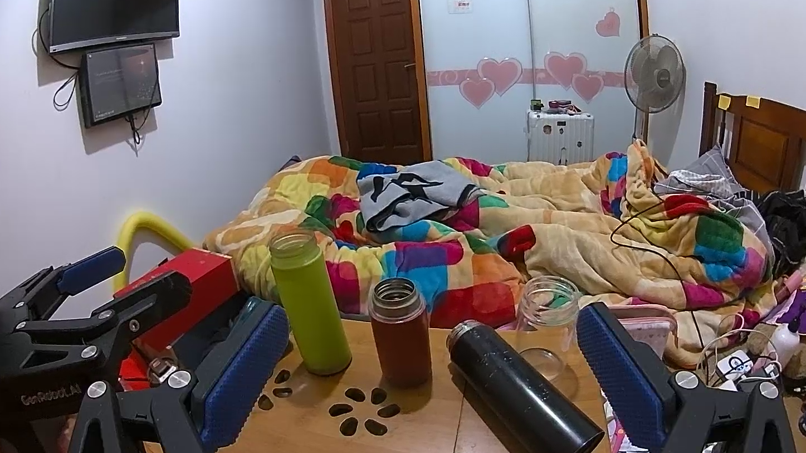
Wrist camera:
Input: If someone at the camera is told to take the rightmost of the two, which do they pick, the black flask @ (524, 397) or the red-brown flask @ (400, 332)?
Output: the black flask
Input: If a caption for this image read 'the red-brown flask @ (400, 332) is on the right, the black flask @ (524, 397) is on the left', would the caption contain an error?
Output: yes
